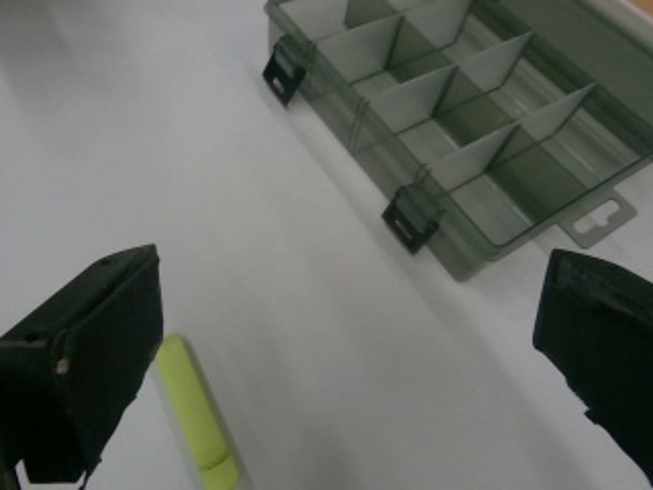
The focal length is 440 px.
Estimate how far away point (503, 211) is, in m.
0.244
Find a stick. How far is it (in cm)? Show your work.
Location: (192, 419)
Opposite edges: (175, 422), (215, 406)
Size in pixels = √((215 - 175)² + (422 - 406)²) = 43 px
True size ≈ 1.6 cm
Depth = focal length · true size / size in pixels = 440 · 1.6 / 43 = 16.4 cm
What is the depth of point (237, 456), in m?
0.178
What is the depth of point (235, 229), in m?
0.227
